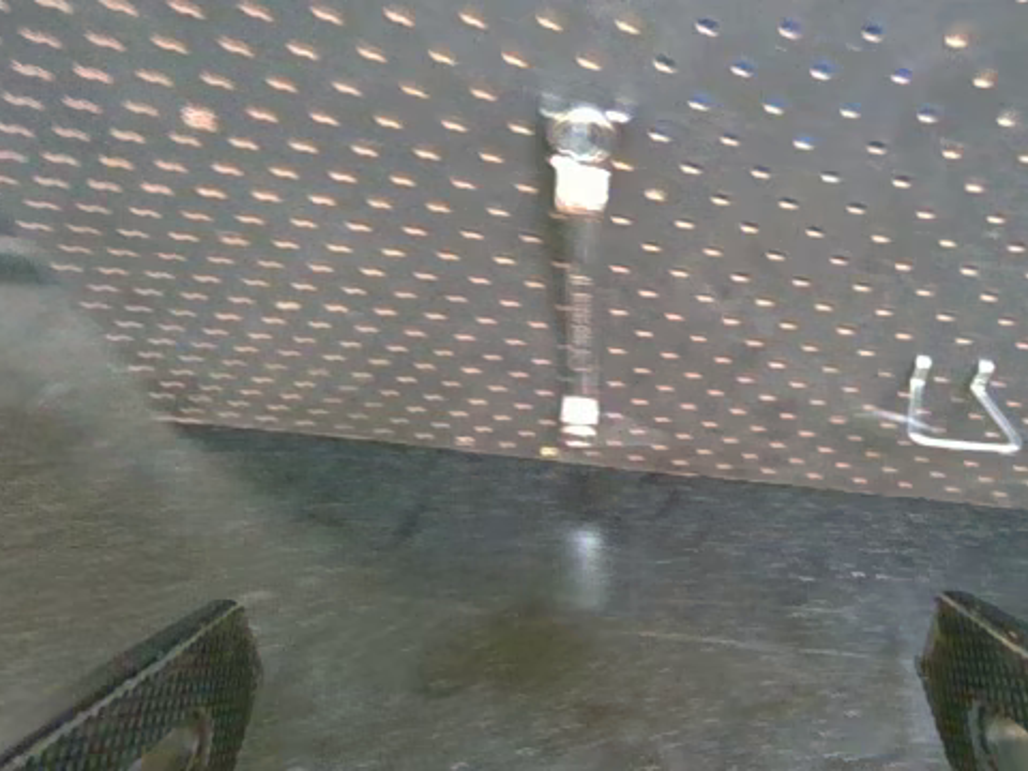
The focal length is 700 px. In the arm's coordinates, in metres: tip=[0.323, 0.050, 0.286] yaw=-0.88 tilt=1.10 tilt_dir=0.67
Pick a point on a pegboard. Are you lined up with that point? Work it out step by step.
Pegboard: at (951, 180)
Spot straight below the gripper: below the image
Error right in the image ≈ 0.128 m
Error up in the image ≈ 0.186 m
Image right, in the arm's axes = (cos(yaw), sin(yaw)) = (cos(-0.88), sin(-0.88)) = (0.637, -0.771)
Image up, in the arm's axes = (-sin(yaw), cos(yaw)) = (0.771, 0.637)
Move = error right × image right + error up × image up = 0.128 × (0.637, -0.771) + 0.186 × (0.771, 0.637) = (0.225, 0.020) m
Goal = tip + move = (0.323, 0.050) + (0.225, 0.020) = (0.548, 0.070) m
Length of the move = √(0.225² + 0.020²) = 0.226 m
Lined up (within 0.02 m)? 0.226 ≥ 0.02, so no
